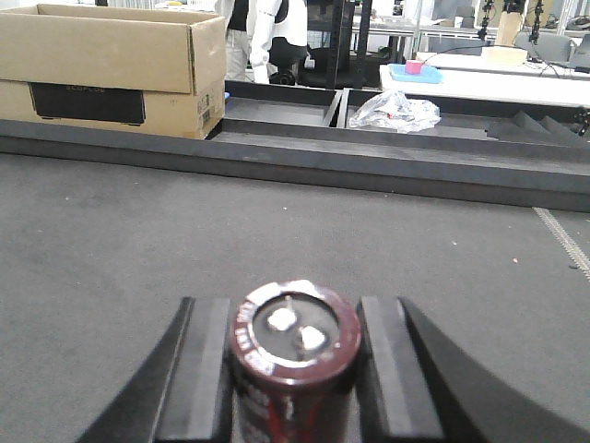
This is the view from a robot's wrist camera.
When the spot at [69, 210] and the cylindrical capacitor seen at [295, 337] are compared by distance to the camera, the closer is the cylindrical capacitor seen at [295, 337].
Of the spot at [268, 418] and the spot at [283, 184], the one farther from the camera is the spot at [283, 184].
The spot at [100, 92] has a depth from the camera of 96 centimeters.
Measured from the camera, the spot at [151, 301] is 61 centimeters away.
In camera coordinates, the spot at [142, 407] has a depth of 8 centimeters.
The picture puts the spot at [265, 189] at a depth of 92 centimeters.
